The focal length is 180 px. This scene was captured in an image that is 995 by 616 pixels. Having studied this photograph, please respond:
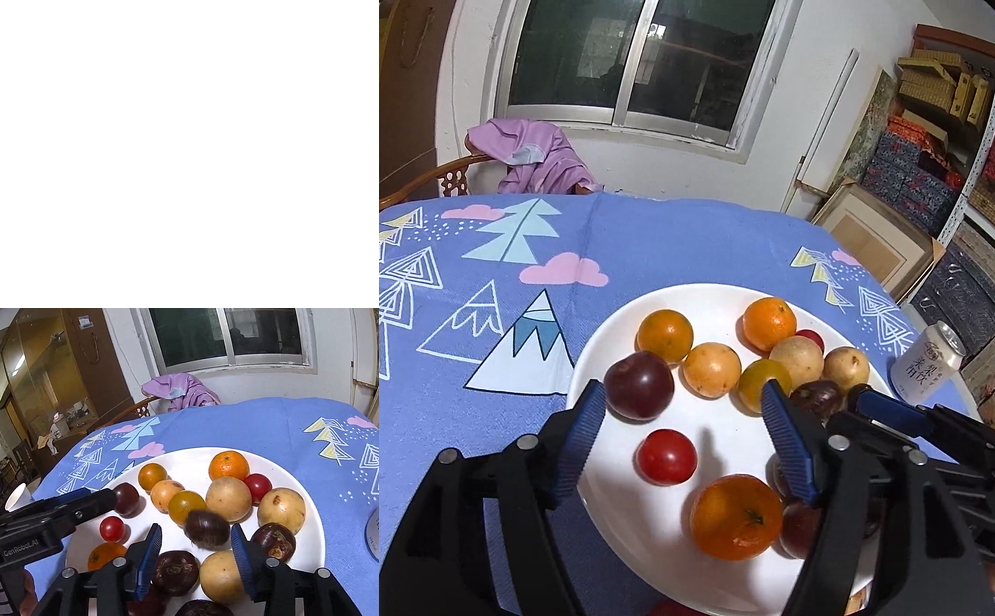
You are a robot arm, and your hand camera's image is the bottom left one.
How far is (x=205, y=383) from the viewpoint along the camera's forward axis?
46.37 inches

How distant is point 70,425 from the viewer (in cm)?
121.2

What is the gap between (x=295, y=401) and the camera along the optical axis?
37.8 cm

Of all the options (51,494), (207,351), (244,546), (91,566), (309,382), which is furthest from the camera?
(207,351)

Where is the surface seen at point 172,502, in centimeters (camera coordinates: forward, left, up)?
(17.5, 1.7, -4.0)

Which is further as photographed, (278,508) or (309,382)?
(309,382)

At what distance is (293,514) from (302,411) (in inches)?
12.09

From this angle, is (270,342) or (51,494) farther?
(270,342)

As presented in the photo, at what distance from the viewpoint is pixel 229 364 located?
3.782 feet

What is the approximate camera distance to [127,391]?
1.329 meters

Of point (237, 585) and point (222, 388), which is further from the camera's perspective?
point (222, 388)

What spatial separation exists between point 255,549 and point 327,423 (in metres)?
0.322

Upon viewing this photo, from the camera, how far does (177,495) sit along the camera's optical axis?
17.6cm

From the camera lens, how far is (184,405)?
0.963 metres

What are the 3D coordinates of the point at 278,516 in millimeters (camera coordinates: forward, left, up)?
(130, -73, -43)

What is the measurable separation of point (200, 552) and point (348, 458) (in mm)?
262

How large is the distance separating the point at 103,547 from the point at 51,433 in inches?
57.81

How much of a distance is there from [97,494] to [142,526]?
87 millimetres

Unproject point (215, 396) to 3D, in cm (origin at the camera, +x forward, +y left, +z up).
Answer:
(94.5, -14.0, 36.4)

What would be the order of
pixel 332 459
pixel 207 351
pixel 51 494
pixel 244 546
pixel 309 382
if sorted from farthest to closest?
pixel 207 351 > pixel 309 382 > pixel 51 494 > pixel 332 459 > pixel 244 546

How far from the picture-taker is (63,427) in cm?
108.0

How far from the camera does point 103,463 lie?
374 millimetres

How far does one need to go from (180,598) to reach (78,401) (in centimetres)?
168.2
